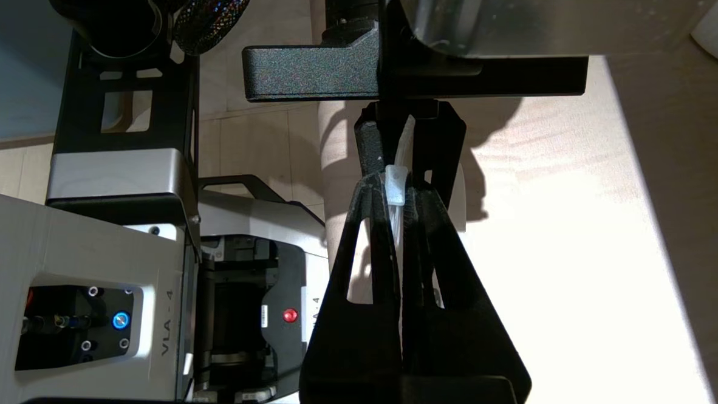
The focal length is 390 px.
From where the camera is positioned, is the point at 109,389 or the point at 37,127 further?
the point at 37,127

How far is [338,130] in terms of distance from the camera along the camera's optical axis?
0.941 ft

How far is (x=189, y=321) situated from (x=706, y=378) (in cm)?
43.6

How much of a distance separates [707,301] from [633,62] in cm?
16.9

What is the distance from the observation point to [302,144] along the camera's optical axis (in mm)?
1167

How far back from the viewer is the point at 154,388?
1.174 ft

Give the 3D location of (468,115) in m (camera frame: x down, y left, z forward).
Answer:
(-0.062, -0.079, 0.279)

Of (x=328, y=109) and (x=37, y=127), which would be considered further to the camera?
(x=37, y=127)

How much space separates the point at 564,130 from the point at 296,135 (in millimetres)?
977

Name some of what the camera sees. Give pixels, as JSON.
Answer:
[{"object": "small translucent white slider", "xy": [396, 186]}]

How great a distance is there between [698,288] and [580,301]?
0.07 m

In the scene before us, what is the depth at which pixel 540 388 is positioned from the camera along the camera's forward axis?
0.23 m

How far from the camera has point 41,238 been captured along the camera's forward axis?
0.24 metres

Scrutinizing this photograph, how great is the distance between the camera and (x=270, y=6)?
4.452 feet

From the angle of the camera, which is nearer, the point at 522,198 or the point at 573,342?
the point at 573,342

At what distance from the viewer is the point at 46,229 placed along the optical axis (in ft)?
0.79

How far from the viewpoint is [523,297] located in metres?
0.24

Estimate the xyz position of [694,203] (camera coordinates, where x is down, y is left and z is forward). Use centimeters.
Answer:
(0.1, -21.8, 24.9)
